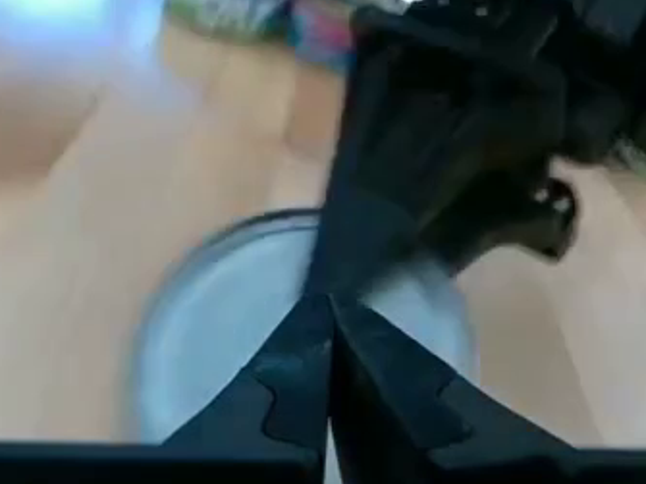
Of point (373, 342) and point (323, 91), the one in front from the camera's view is point (373, 342).
The direct distance between point (629, 195) and point (373, 342) works out to 15.6 in.
Out of point (629, 195) and point (529, 143), the one further from the camera is point (629, 195).
From the lens, point (51, 282) is about 8.1 in away.
The distance between the lens and point (99, 201) is 9.6 in.
The distance from point (99, 201) to point (529, 143) is 6.4 in.
Relative to the camera, point (496, 268) sits at a depth of 12.1 in.
